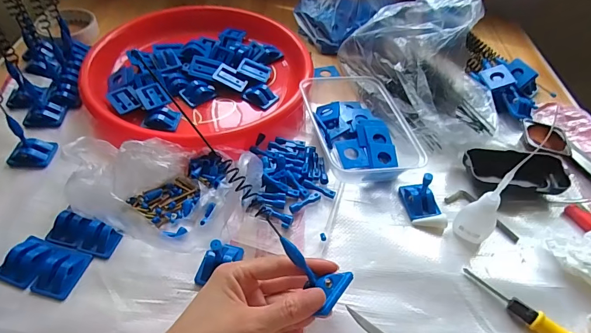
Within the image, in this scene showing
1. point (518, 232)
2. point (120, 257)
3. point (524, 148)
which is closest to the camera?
point (120, 257)

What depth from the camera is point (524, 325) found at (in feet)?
1.074

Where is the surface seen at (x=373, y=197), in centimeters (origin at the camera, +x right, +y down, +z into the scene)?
(8.8, 3.5, 41.9)

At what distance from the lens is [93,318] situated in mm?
318

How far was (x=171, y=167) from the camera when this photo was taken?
39.9cm

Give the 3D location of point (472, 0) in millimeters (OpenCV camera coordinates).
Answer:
(217, -204, 458)

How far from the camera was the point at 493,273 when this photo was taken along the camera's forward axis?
362 millimetres

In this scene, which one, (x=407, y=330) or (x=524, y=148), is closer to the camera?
(x=407, y=330)

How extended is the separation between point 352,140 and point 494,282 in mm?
214

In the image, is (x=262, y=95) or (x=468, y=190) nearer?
(x=468, y=190)

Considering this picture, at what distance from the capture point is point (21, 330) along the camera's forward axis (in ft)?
1.020

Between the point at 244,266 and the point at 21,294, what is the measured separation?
207 millimetres

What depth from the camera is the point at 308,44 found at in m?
0.621

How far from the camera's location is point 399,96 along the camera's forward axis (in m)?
0.500

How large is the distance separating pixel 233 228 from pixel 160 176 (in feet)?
0.355

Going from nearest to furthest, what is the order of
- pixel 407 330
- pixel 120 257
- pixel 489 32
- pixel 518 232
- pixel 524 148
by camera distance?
pixel 407 330 → pixel 120 257 → pixel 518 232 → pixel 524 148 → pixel 489 32

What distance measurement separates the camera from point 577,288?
0.361 metres

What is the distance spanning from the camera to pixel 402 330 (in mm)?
324

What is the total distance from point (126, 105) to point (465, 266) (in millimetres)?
433

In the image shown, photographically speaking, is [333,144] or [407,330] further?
[333,144]

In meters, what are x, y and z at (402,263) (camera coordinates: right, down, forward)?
(0.104, 0.094, 0.362)

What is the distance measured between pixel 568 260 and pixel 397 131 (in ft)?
0.734

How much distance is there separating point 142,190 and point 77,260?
0.090 meters
